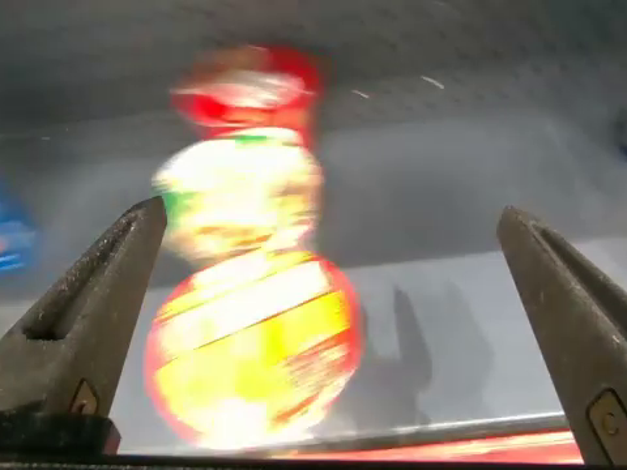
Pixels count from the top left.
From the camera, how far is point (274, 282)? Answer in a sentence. In camera coordinates, point (274, 282) has a depth of 23 cm.
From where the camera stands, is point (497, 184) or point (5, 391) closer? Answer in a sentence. Of point (497, 184) and point (5, 391), nearest the camera position is point (5, 391).
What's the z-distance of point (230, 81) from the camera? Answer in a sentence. The camera depth at point (230, 81) is 34 cm.
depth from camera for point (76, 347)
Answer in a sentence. Along the camera's viewing axis, point (76, 347) is 7 cm out.
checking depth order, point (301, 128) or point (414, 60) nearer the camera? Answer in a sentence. Between point (301, 128) and point (414, 60), the one that comes first in depth is point (301, 128).
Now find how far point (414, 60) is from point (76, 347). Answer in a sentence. The segment joining point (76, 347) and point (414, 60) has a length of 40 cm.
